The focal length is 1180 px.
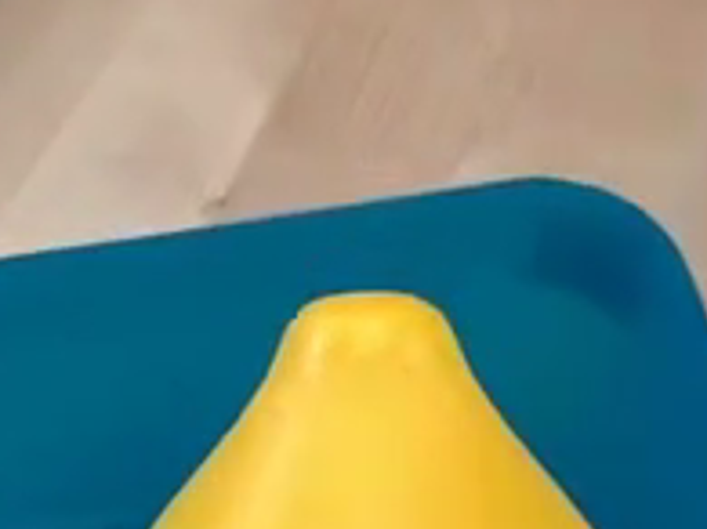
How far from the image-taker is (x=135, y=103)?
29.4 centimetres

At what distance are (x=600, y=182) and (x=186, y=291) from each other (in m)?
0.126

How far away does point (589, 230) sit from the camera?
6.97 inches

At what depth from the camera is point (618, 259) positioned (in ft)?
0.577

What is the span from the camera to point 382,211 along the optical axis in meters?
0.175

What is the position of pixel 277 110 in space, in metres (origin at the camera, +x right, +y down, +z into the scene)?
(-0.019, -0.037, 0.291)

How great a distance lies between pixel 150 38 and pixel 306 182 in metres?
0.068

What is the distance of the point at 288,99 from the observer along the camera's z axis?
0.964 ft

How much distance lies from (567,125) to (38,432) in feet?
0.496

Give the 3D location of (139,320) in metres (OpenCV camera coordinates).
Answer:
(-0.033, 0.009, 0.180)

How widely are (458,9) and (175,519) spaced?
0.832 feet

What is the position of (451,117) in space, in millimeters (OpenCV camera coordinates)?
(22, -34, 288)

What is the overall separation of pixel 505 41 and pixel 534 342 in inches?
5.28

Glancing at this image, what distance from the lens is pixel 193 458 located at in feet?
0.664

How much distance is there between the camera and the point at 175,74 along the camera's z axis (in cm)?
30.1

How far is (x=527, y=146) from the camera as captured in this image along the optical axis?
28.1 centimetres

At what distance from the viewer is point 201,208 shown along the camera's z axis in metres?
0.269

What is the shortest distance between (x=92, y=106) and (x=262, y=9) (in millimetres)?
55
